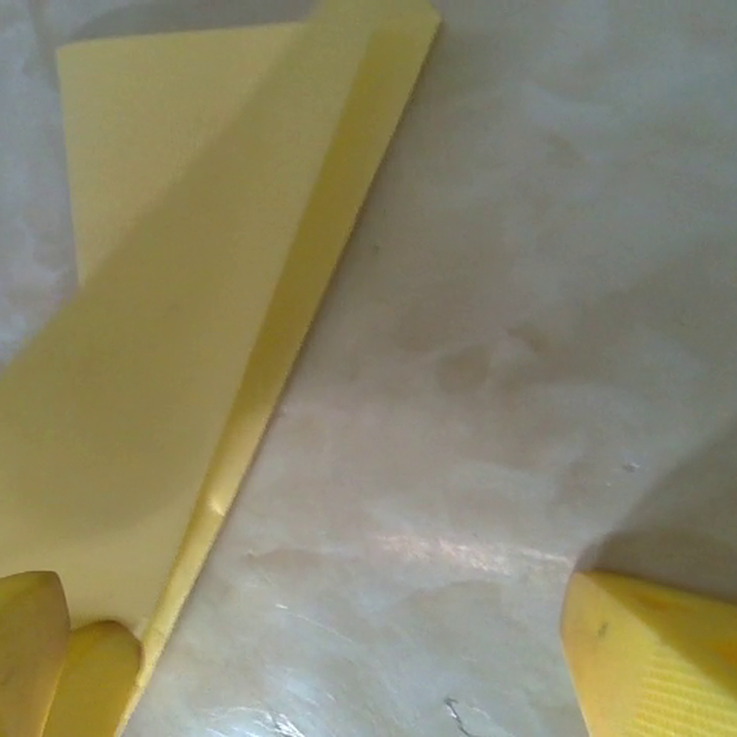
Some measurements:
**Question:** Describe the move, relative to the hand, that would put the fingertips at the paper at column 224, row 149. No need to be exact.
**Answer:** left 2 centimeters; up 6 centimeters; forward 5 centimeters

